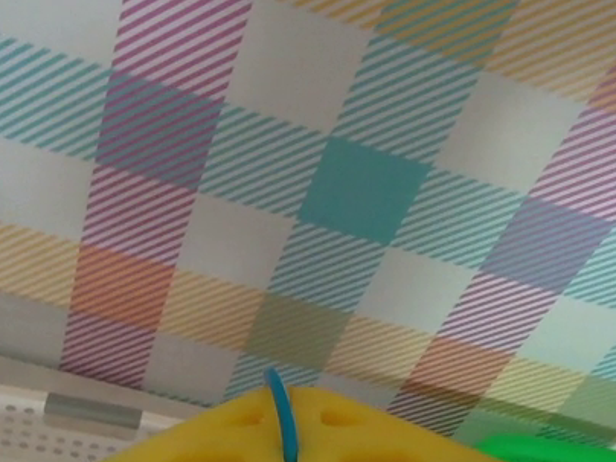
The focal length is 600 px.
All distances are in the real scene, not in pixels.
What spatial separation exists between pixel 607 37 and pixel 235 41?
26.6cm

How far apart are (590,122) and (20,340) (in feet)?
1.86

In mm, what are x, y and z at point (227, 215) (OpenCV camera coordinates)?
(-69, -14, 517)

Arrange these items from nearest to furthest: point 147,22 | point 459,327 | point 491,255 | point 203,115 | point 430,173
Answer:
point 147,22
point 203,115
point 430,173
point 491,255
point 459,327

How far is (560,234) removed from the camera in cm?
52.9

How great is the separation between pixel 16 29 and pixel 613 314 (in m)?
0.58

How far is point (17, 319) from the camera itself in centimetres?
59.0

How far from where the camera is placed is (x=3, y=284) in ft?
1.85

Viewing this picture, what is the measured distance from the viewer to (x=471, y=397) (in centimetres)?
65.9

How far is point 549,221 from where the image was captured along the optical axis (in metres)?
0.52

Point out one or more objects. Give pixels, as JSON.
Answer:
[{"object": "blue cable", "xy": [287, 429]}]

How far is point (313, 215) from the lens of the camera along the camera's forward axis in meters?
0.52

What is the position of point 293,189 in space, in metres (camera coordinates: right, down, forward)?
(-0.012, -0.035, 0.501)

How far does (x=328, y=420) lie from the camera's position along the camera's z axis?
0.08 meters

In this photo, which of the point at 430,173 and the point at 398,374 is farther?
the point at 398,374

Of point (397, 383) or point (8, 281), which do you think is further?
point (397, 383)

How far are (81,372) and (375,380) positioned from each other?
1.019ft

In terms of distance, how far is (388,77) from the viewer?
0.44 meters
